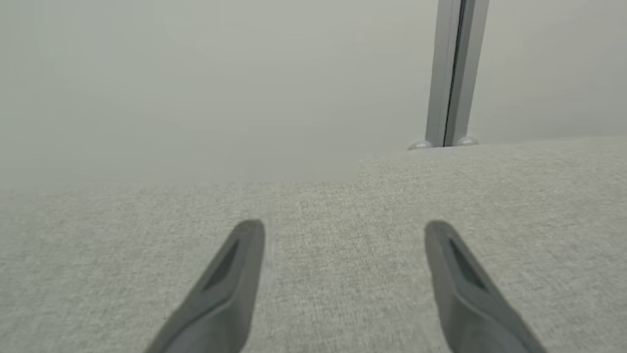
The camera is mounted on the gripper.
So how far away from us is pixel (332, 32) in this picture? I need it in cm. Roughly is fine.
53
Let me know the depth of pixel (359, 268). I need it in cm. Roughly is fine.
17
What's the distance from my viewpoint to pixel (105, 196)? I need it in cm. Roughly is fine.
25
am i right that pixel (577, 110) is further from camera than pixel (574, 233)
Yes.
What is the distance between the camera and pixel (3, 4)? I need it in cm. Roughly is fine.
49
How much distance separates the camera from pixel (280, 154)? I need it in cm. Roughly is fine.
59
